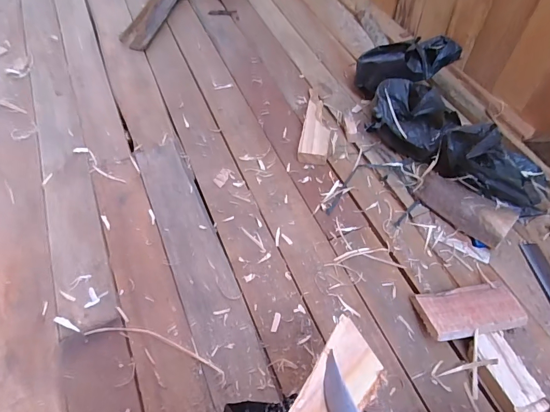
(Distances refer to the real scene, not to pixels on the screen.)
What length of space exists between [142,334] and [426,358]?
17.05 inches

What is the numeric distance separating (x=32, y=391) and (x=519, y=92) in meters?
1.002

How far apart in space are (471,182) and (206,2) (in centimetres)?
90.9

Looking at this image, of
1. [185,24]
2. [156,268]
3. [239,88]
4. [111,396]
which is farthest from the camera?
[185,24]

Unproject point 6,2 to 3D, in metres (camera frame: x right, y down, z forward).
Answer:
(-0.776, -0.591, 1.118)

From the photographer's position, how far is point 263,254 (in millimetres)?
663

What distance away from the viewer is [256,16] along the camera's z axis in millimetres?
1103

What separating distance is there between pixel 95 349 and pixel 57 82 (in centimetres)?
67.3

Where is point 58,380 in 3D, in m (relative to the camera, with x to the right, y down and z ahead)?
(-0.309, 0.249, 0.549)

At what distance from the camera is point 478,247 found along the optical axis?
2.143ft

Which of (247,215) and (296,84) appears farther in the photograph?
(296,84)

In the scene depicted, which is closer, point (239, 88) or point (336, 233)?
point (336, 233)

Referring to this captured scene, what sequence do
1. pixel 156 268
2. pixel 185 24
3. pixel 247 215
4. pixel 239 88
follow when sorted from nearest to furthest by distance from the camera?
pixel 156 268 < pixel 247 215 < pixel 239 88 < pixel 185 24

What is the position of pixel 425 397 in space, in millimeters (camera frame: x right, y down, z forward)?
(215, 273, 530)

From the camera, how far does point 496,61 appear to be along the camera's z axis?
2.570 feet

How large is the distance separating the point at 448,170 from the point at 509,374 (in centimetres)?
35.9

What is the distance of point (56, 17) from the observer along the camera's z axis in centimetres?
107.6

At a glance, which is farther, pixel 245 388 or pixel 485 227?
pixel 485 227

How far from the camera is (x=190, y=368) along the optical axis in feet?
1.824

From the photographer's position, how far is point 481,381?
1.739 ft

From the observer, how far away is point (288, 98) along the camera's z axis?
902mm

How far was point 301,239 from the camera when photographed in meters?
0.679

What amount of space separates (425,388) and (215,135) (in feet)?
2.032
